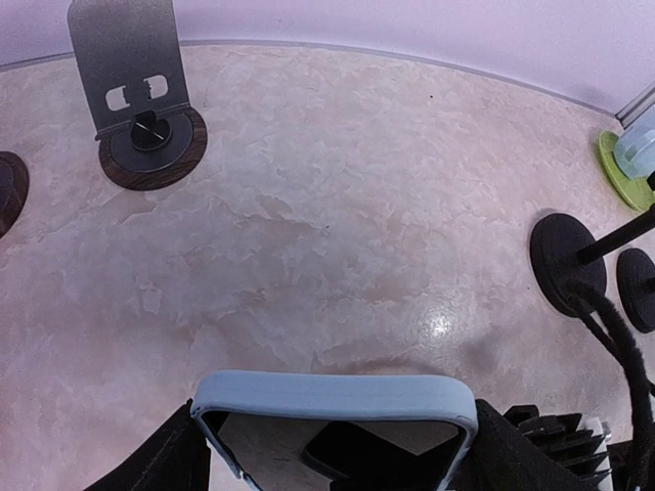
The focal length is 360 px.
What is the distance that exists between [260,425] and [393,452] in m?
0.034

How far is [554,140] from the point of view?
1.327 feet

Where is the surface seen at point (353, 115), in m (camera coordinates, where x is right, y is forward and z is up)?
(0.024, 0.328, 0.124)

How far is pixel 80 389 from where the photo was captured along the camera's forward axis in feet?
0.614

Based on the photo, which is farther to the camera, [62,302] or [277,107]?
[277,107]

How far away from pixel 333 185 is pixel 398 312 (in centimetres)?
11.3

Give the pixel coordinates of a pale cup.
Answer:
(640, 143)

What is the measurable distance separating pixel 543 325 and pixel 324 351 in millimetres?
206

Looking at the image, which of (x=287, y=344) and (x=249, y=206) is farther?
(x=249, y=206)

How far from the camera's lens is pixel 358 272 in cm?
26.6

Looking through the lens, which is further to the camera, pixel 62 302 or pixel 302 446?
pixel 62 302

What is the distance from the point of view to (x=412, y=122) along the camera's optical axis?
1.128ft

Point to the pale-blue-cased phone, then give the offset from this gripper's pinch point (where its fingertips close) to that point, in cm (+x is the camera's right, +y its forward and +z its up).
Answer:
(333,402), offset (0.0, -2.0, 1.6)

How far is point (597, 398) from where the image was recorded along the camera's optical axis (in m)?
0.271

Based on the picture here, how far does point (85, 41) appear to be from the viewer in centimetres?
16.1

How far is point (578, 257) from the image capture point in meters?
0.303

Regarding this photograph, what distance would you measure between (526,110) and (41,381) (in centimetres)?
58.5

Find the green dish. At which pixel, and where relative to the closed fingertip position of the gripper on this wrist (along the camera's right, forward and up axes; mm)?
[616,174], offset (432, 321, 158)

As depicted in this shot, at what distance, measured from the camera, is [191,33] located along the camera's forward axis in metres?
0.342

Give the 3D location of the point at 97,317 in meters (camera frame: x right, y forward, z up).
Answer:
(-0.157, 0.209, -0.049)
